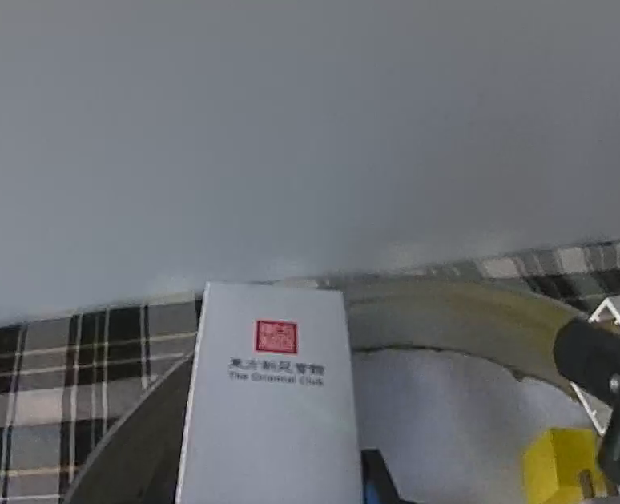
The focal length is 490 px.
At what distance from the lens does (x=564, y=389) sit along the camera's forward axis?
20.7 centimetres

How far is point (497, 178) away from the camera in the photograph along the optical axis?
0.883ft

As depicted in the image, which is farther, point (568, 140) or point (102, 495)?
point (568, 140)

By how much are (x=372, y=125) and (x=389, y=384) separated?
4.69 inches

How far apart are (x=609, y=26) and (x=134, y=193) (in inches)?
10.49

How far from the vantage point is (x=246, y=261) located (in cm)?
25.8

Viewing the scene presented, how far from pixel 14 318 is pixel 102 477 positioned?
15.7 centimetres

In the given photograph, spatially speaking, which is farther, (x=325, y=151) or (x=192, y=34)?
(x=325, y=151)

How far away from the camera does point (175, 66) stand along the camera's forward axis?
18.3 cm

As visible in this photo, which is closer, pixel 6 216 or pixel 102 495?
pixel 102 495

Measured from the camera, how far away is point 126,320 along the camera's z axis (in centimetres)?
24.2

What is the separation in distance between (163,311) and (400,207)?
138mm

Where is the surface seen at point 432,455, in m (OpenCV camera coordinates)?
(0.054, 0.084, 0.190)

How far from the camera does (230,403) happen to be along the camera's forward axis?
104 millimetres

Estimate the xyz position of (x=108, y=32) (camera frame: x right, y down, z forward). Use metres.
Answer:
(-0.074, -0.088, 0.165)

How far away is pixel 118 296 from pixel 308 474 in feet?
0.61

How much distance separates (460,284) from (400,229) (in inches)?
3.40

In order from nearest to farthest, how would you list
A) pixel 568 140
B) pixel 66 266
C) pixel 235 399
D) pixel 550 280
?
pixel 235 399
pixel 66 266
pixel 568 140
pixel 550 280

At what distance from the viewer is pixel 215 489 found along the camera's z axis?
87 mm

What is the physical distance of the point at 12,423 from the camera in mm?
187

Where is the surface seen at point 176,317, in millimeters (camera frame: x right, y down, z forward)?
(-70, 33, 248)

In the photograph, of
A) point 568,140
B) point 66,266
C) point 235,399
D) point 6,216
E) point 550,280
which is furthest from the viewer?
point 550,280

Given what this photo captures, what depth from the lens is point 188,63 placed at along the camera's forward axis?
184 millimetres
